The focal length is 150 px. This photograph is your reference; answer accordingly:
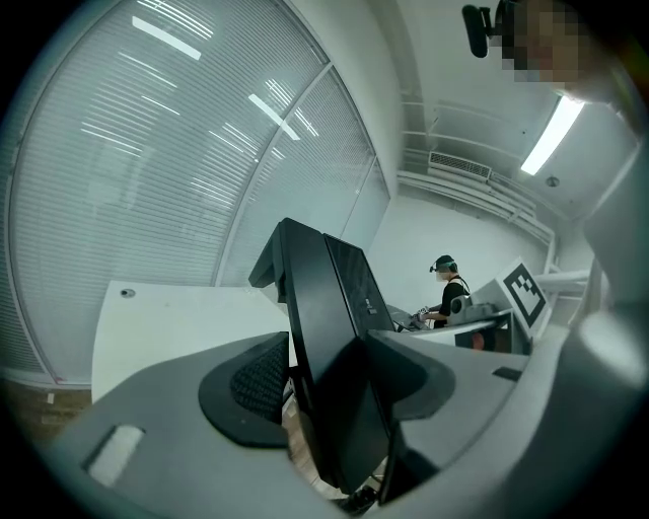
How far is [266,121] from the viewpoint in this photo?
1.963 feet

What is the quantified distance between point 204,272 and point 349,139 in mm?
1470

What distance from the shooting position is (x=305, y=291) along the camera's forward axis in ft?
0.308

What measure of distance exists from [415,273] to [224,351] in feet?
8.487

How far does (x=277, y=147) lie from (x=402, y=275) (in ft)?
7.542

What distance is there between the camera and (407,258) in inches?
89.30

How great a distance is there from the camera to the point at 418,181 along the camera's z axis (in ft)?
6.790

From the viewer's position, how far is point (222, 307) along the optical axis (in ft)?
2.052

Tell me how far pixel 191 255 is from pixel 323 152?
107.4cm

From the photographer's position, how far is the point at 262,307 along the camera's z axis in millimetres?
792

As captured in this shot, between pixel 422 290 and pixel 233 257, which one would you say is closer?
pixel 233 257

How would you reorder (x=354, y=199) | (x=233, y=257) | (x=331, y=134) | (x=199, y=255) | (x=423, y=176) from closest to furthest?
1. (x=199, y=255)
2. (x=233, y=257)
3. (x=331, y=134)
4. (x=354, y=199)
5. (x=423, y=176)

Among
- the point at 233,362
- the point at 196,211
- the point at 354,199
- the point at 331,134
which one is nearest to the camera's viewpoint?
the point at 233,362

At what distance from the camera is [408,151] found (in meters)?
2.069

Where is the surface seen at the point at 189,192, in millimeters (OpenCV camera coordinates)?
(-588, -291, 499)

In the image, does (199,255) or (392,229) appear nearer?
(199,255)

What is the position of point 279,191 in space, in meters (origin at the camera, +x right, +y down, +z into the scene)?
(-0.279, -0.414, 0.861)

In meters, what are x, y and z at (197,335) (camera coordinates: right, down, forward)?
(-0.454, 0.269, 0.414)

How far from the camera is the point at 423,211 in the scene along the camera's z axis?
7.527ft

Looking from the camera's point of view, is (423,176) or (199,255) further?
(423,176)

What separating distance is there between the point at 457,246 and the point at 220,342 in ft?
9.804

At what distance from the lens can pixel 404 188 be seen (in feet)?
8.119

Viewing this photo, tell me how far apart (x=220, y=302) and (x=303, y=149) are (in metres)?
1.014
